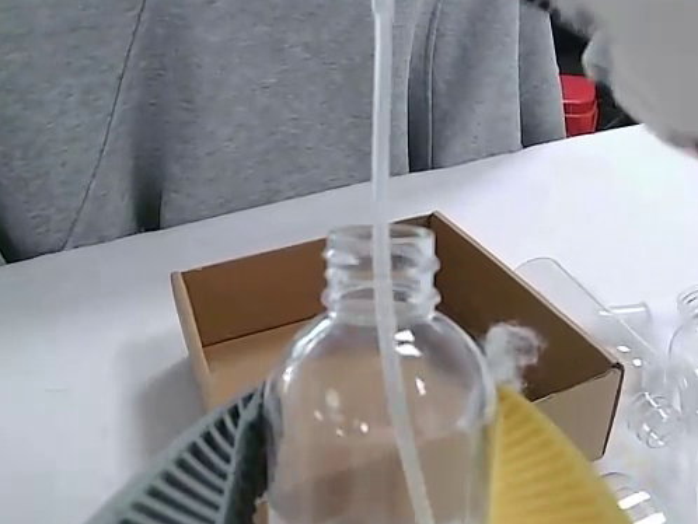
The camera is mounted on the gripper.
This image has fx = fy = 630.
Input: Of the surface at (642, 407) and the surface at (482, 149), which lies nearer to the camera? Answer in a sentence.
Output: The nearer one is the surface at (642, 407).
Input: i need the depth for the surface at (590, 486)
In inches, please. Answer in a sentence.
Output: It's roughly 3.4 inches from the lens.
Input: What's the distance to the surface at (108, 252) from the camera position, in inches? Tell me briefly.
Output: Approximately 17.8 inches.
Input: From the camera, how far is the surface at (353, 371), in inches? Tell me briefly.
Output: Maybe 3.9 inches.
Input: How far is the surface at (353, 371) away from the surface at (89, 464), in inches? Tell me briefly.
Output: approx 9.2 inches
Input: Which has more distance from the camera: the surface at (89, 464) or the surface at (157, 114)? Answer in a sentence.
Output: The farther one is the surface at (157, 114).
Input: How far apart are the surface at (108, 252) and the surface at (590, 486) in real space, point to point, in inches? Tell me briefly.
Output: ~16.6 inches
